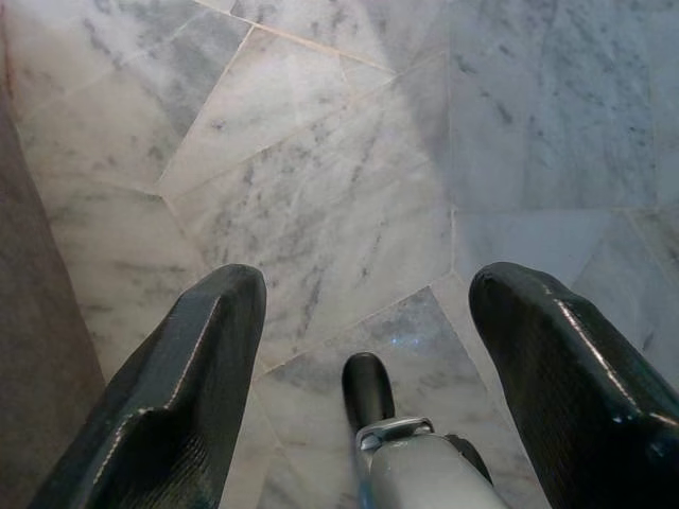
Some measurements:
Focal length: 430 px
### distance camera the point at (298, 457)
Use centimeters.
65.6 cm or so.

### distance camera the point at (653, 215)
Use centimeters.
67.3 cm or so.

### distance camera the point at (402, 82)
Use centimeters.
69.7 cm or so.

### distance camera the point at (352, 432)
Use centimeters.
65.6 cm or so.

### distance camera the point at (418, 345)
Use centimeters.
66.3 cm or so.

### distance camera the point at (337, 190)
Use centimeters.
68.6 cm or so.

